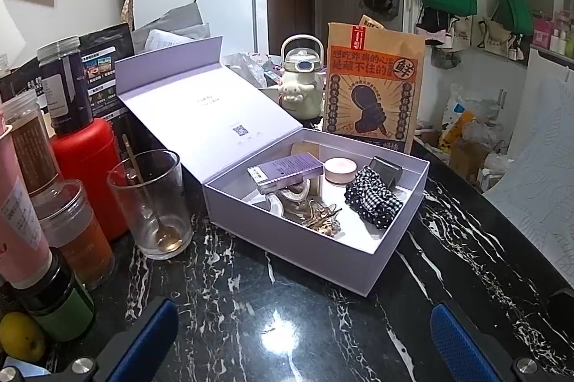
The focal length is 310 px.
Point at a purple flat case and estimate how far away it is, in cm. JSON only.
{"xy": [286, 170], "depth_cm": 38.6}
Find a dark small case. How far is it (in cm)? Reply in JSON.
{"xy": [386, 170], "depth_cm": 42.3}
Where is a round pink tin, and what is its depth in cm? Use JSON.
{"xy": [339, 169], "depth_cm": 45.6}
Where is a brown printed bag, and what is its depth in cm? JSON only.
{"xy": [371, 93], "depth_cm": 45.0}
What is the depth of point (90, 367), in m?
0.062
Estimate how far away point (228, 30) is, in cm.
96.9
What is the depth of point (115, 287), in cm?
29.9
